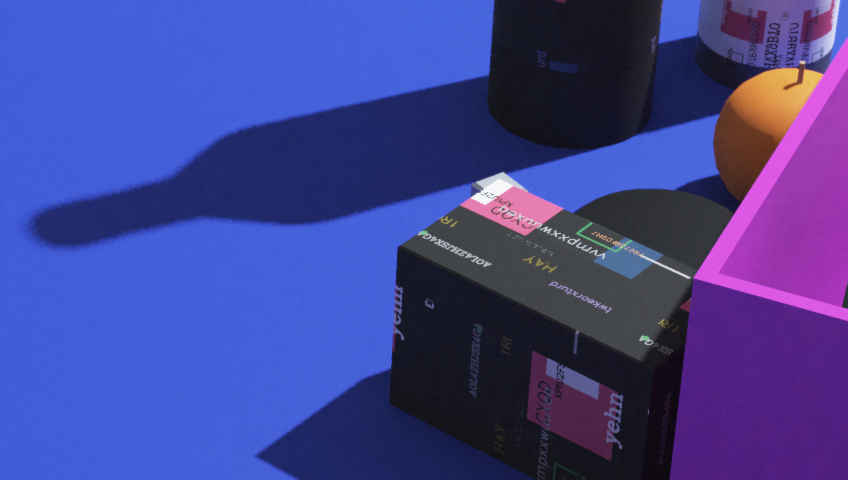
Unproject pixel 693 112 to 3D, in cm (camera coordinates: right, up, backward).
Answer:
(12.4, 5.9, -141.7)

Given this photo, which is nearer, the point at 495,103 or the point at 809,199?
the point at 809,199

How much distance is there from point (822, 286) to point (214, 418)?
0.799ft

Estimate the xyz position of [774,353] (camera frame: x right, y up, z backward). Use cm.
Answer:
(11.5, -3.7, -100.8)

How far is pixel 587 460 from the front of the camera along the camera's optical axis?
45.76 inches

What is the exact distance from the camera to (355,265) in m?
1.301

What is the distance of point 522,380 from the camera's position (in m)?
1.166

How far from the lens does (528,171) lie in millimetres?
1369

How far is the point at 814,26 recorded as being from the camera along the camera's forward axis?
1.418 m

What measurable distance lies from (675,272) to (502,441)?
0.094 metres

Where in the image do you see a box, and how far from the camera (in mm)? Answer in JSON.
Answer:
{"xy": [541, 339], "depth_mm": 1150}

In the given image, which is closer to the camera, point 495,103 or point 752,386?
point 752,386

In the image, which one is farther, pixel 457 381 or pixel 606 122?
pixel 606 122

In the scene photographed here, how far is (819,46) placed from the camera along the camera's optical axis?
1.428 metres

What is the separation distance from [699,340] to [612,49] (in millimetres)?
362

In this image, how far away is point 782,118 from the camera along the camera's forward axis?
4.291 feet

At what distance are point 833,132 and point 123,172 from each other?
0.360 m

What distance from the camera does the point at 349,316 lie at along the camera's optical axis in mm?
1270
